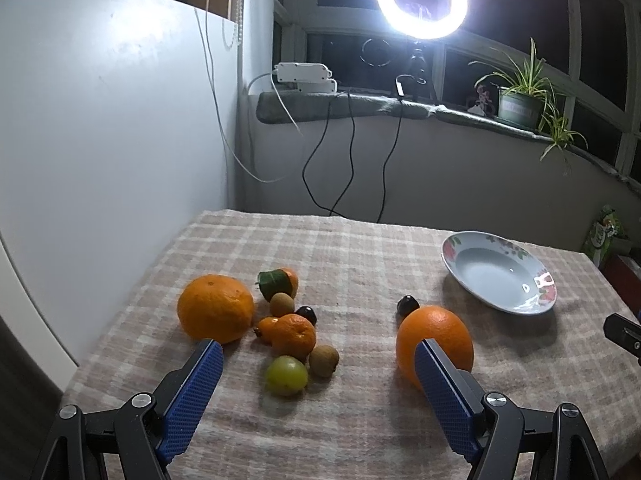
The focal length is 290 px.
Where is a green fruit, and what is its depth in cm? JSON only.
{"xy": [286, 376], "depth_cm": 20.8}
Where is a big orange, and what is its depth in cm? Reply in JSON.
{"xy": [217, 305], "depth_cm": 23.1}
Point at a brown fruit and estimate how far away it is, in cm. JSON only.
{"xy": [281, 303], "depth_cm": 27.8}
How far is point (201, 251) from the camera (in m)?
0.38
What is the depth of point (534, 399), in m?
0.19
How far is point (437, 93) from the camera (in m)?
1.15
